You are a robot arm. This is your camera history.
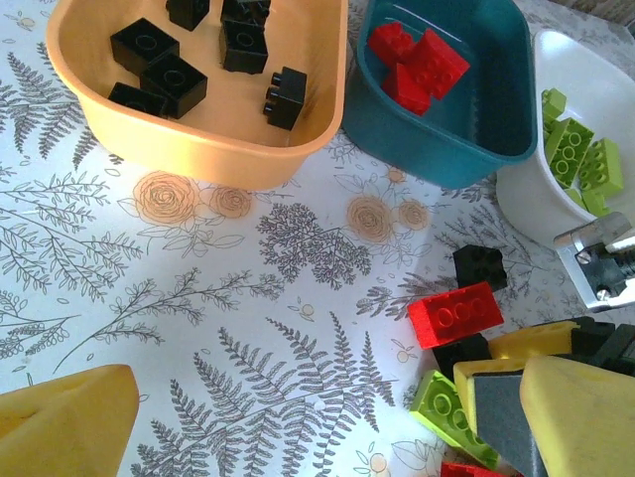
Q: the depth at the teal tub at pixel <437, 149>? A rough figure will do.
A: about 11 in
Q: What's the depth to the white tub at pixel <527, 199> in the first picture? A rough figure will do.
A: about 13 in
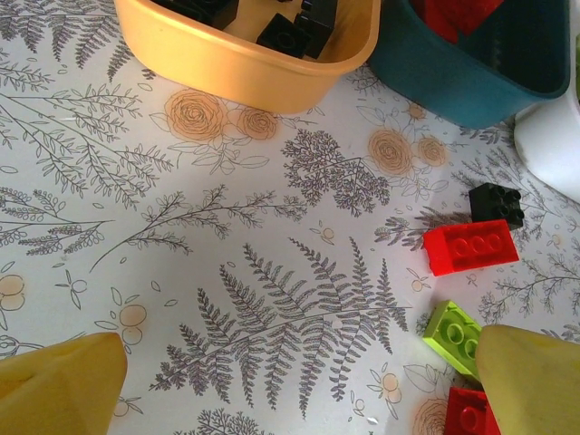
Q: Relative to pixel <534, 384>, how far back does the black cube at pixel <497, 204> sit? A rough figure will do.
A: about 8 in
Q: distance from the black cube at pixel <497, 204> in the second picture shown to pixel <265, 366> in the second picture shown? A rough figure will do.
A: about 8 in
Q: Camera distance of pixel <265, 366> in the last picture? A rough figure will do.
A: about 8 in
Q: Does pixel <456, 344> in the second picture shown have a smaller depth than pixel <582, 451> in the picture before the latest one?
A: no
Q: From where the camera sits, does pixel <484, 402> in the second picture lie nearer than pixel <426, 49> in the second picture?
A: yes
